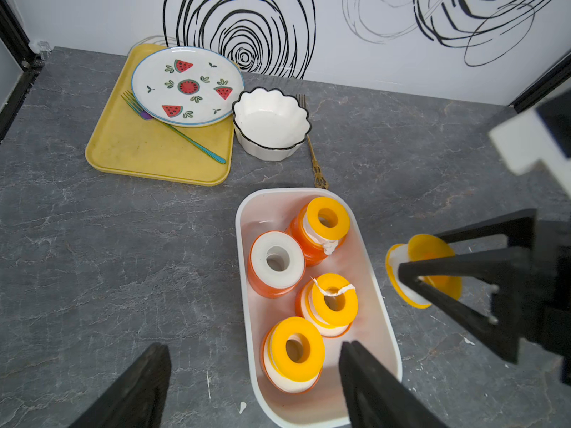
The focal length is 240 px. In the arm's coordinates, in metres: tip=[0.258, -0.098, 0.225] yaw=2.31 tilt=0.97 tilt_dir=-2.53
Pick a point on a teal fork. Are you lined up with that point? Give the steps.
Teal fork: at (195, 143)
Spot straight below the gripper: (221, 352)
Error right in the image ≈ -0.063 m
Error up in the image ≈ 0.299 m
Image right, in the arm's axes = (cos(yaw), sin(yaw)) = (cos(2.31), sin(2.31)) = (-0.674, 0.739)
Image up, in the arm's axes = (-sin(yaw), cos(yaw)) = (-0.739, -0.674)
Move = error right * image right + error up * image up = -0.063 * (-0.674, 0.739) + 0.299 * (-0.739, -0.674) = (-0.178, -0.248) m
Target = tip + move = (0.258, -0.098) + (-0.178, -0.248) = (0.080, -0.346) m
Distance to move = sqrt((-0.178)^2 + (-0.248)^2) = 0.305 m
Lined up (within 0.02 m)? 0.305 >= 0.02, so no
